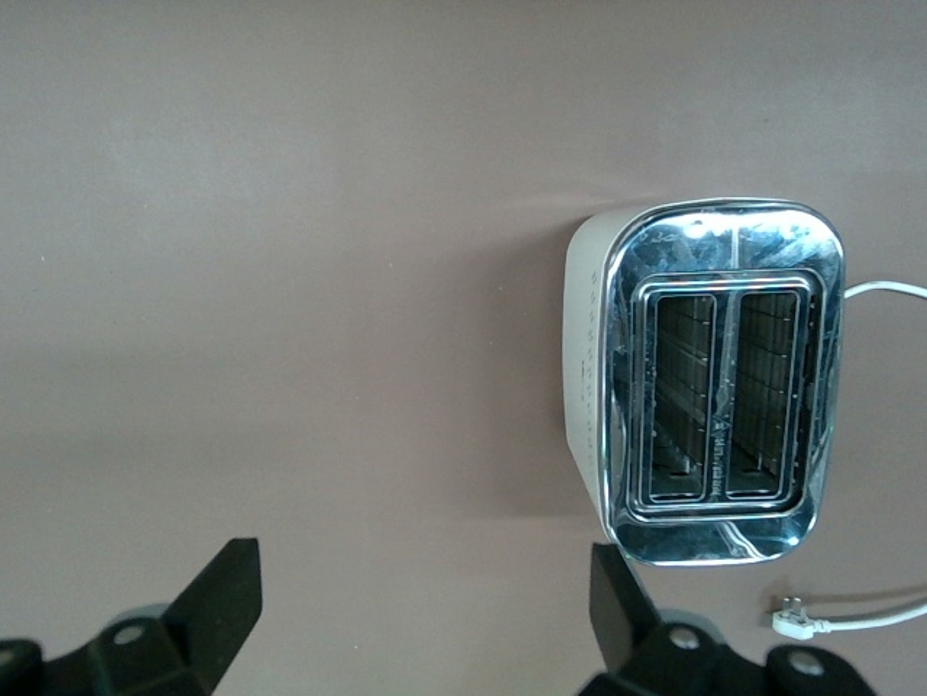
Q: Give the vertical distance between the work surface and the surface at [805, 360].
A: roughly 7.0 inches
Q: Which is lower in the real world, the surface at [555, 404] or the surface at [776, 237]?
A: the surface at [555, 404]
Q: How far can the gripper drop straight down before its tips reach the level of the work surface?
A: roughly 15.0 inches
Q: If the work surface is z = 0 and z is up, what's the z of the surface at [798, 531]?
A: roughly 7.1 inches
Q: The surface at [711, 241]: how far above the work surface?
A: roughly 7.2 inches
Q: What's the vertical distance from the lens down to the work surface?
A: roughly 20.7 inches
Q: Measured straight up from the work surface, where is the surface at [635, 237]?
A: roughly 7.1 inches
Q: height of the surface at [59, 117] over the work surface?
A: roughly 0.0 inches
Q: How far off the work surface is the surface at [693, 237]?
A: roughly 7.2 inches
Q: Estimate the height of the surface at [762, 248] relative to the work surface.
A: roughly 7.2 inches
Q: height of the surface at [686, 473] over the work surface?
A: roughly 6.1 inches
